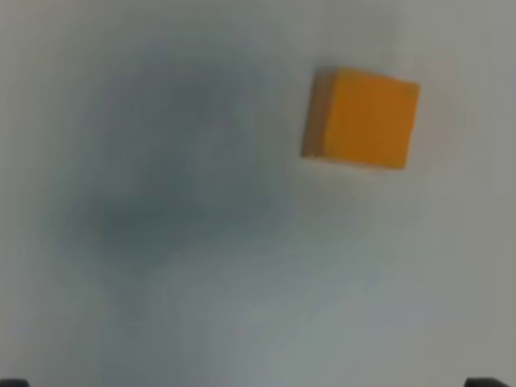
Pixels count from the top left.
Operator: Jaw opening for the orange cube @ (x=361, y=116)? No need to be exact.
Robot: Approximately 5 cm.
Operator: The orange cube @ (x=361, y=116) is how far from the camera? No need to be exact.
Robot: Approximately 29 cm.
